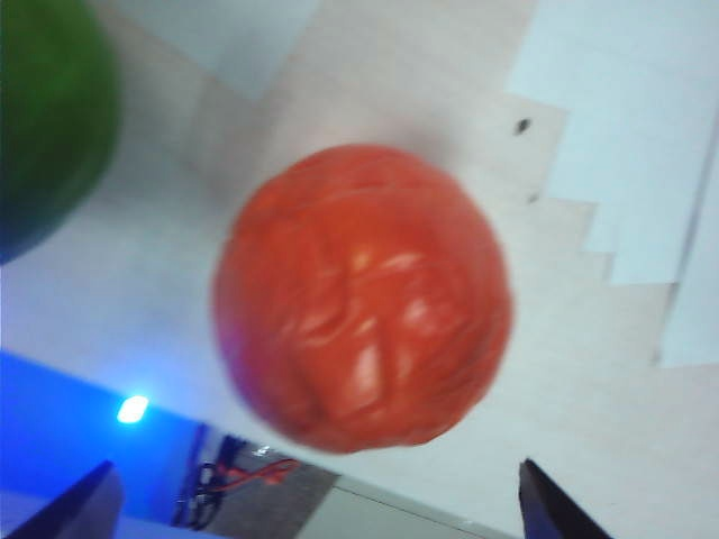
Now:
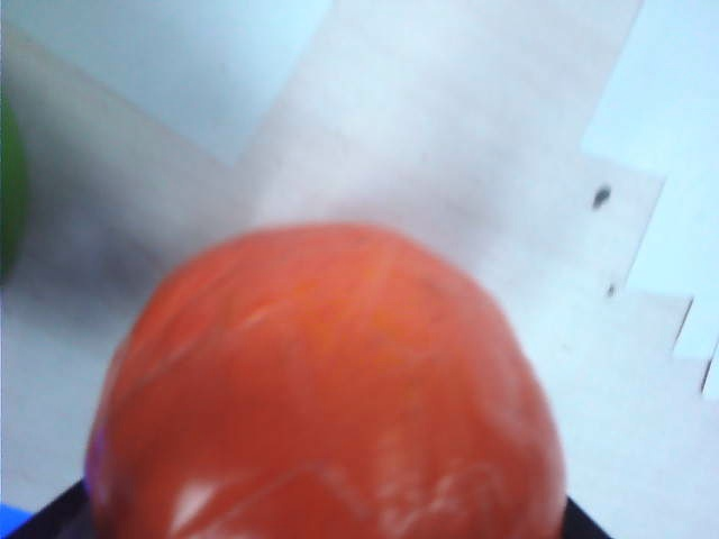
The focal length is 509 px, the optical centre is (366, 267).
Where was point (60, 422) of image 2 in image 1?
[125, 306]
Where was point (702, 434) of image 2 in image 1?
[611, 315]
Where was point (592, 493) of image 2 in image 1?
[529, 365]
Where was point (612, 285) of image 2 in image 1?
[535, 195]
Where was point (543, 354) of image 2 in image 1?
hidden
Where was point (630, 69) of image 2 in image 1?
[538, 31]
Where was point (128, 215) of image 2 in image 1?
[182, 140]
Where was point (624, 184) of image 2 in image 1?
[539, 117]
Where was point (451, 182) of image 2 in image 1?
[414, 115]
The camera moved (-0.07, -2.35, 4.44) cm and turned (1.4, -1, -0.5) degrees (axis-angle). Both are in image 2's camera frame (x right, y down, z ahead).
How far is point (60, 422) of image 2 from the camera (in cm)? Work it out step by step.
In image 1: (125, 306)
Lens distortion: small
Without the rotation = (125, 306) rotated by (-1.4, 1, 0.5) degrees = (135, 316)
Shift in y = 316 - 422 = -106 px
Pixels from centre = 316 - 267 = 49 px
Depth = (focal length × move down - pixels from centre × move ahead) / shift = (509 × (-2.35) - 49 × 4.44) / (-106) = (-1196.15 - 217.56) / (-106) = -1413.71 / (-106) = 13.3 cm
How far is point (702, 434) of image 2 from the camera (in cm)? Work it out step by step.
In image 1: (611, 315)
Lens distortion: small
Without the rotation = (611, 315) rotated by (-1.4, 1, 0.5) degrees = (622, 330)
Shift in y = 330 - 434 = -104 px
Pixels from centre = 330 - 267 = 63 px
Depth = (focal length × move down - pixels from centre × move ahead) / shift = (509 × (-2.35) - 63 × 4.44) / (-104) = (-1196.15 - 279.72) / (-104) = -1475.87 / (-104) = 14.2 cm
